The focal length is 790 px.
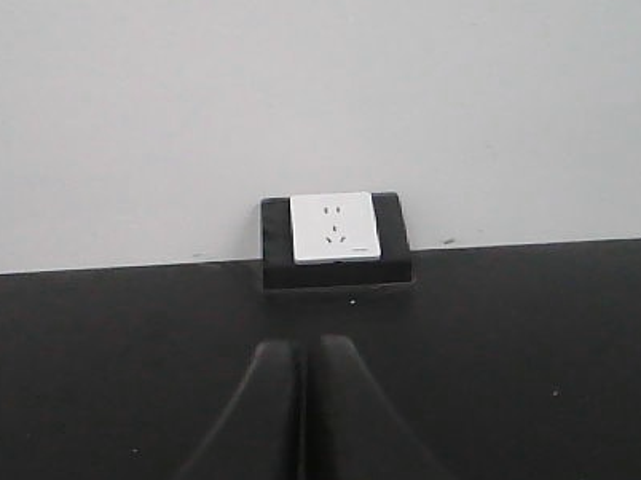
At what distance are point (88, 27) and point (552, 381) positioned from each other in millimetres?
528

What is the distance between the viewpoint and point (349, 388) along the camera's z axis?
99 millimetres

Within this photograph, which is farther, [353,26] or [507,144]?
[507,144]

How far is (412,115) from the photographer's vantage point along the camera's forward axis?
814 millimetres

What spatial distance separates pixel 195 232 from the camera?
840 millimetres

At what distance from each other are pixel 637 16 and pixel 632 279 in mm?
266

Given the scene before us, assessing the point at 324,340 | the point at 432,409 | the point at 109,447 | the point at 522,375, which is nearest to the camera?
the point at 109,447

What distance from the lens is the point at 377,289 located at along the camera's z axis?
2.486 ft

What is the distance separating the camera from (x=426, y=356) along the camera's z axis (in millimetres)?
624

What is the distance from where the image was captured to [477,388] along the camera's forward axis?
0.576 m

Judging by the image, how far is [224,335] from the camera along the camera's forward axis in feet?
2.184

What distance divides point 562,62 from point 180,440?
0.544 meters

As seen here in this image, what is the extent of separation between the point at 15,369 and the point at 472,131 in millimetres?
498

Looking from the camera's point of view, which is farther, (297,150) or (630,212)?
(630,212)

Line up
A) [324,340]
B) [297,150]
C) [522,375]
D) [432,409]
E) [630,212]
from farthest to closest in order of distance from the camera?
[630,212]
[297,150]
[324,340]
[522,375]
[432,409]

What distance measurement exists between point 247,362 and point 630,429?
275mm

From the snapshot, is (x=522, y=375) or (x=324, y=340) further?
(x=324, y=340)

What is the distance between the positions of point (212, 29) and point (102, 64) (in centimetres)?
11.5

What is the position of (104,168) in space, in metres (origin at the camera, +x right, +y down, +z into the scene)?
(-0.223, -0.074, 0.805)

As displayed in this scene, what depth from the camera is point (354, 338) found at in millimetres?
659

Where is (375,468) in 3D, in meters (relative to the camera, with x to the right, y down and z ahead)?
(0.006, 0.023, 0.082)

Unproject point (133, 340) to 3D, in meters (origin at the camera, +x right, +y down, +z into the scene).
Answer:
(-0.157, 0.084, 0.661)

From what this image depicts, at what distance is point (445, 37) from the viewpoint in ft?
2.579
